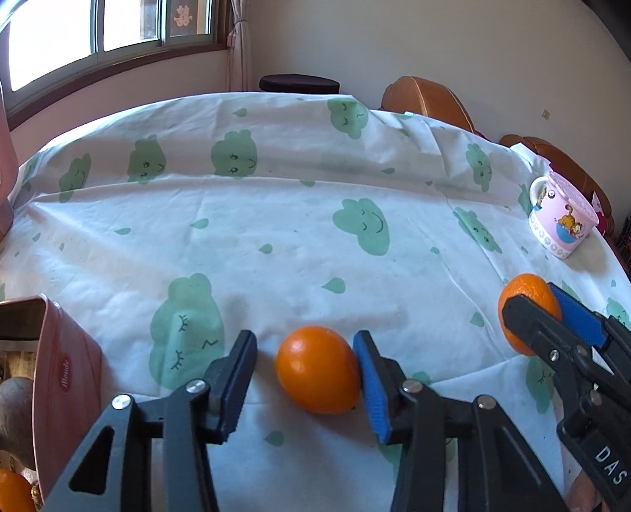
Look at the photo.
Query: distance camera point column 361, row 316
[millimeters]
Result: Approx. 141 mm
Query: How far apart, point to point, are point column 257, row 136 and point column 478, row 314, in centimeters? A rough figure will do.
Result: Approx. 23 cm
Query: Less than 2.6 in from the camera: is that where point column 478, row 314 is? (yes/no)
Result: No
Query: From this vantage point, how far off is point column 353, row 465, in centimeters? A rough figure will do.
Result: Approx. 8 cm
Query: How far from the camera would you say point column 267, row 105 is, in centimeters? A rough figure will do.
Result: Approx. 23 cm
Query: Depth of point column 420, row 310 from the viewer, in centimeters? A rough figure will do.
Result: Approx. 15 cm
